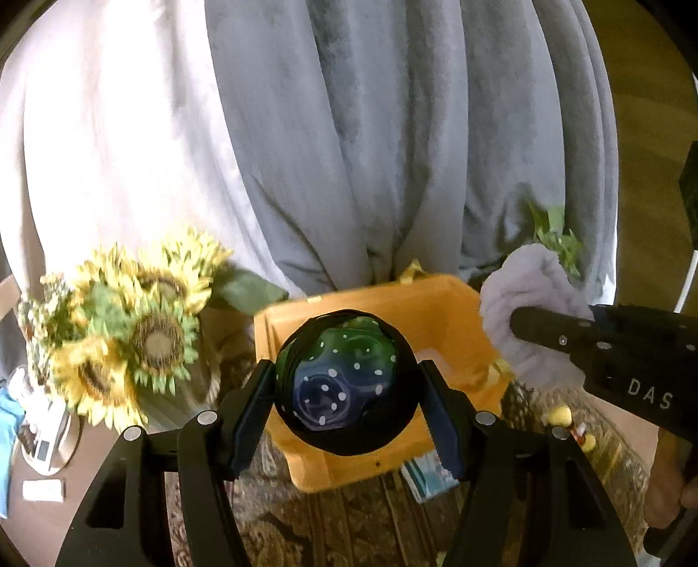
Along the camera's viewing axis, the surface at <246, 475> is 25.8 centimeters out.
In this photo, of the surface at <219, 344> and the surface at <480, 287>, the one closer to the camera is the surface at <219, 344>.
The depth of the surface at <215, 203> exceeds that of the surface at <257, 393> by 23.3 centimeters.
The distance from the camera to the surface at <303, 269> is 47.9 centimeters.
